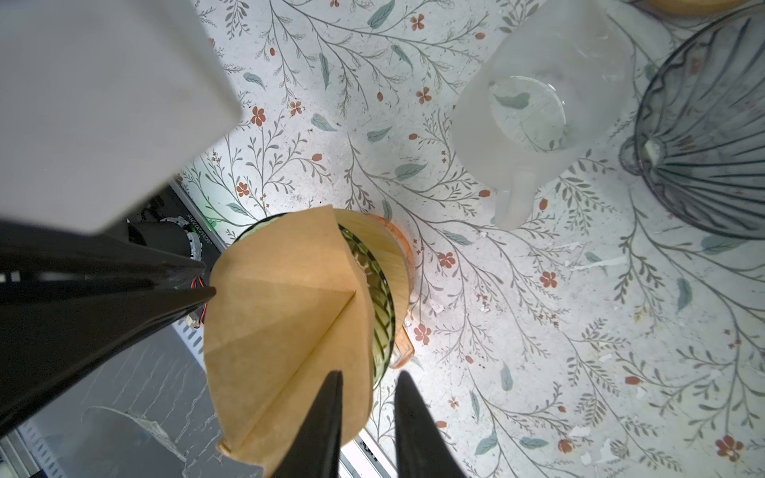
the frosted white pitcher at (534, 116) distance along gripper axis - 7.3 inches
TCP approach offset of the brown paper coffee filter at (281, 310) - 1.8 inches
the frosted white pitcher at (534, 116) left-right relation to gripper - right
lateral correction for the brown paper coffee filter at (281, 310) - left
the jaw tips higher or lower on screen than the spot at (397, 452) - higher
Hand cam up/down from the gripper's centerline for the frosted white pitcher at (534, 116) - up
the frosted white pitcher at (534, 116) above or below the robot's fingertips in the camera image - above
